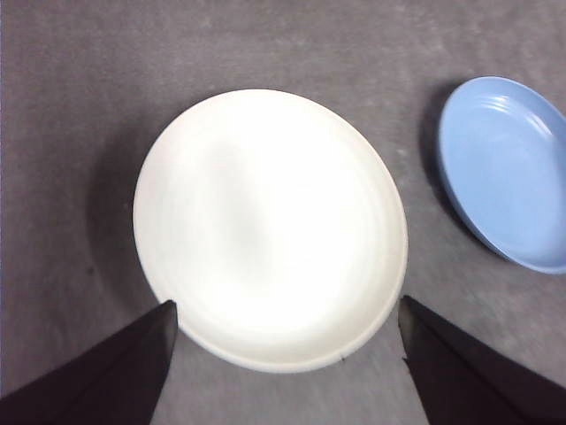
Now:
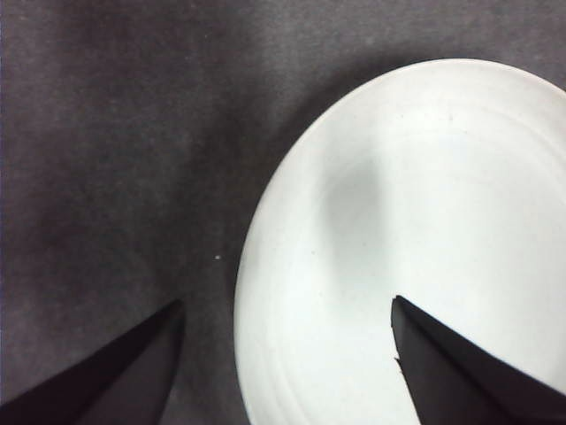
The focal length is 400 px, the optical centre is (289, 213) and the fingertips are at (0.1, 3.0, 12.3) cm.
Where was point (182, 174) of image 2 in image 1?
[101, 161]
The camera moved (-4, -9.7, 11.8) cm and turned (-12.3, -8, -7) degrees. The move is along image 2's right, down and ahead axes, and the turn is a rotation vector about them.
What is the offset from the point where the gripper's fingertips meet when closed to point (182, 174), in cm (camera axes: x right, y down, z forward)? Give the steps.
Match in image 1: (101, 161)
Lens distortion: small
With the camera's turn undone = (101, 161) rotated by (12.3, 8, 7) degrees = (170, 55)
Shift in y = 55 − 174 = -119 px
Pixels from centre = 55 − 213 = -158 px
Depth = (focal length × move down − pixels from centre × move ahead) / shift = (400 × (-9.7) − (-158) × 11.8) / (-119) = (-3880 − (-1864.4)) / (-119) = -2015.6 / (-119) = 16.9 cm
Right of the camera = (x − centre x) × depth / focal length = (182 − 289) × 16.9 / 400 = -4.5 cm
Down from the camera = (y − centre y) × depth / focal length = (174 − 213) × 16.9 / 400 = -1.6 cm
From the fingertips = (right, down, depth) − fingertips = (-4.5, -1.6, 16.9) − (0.1, 3.0, 12.3) = (-4.6, -4.6, 4.6) cm
If I closed now, would that point be between the fingertips? no
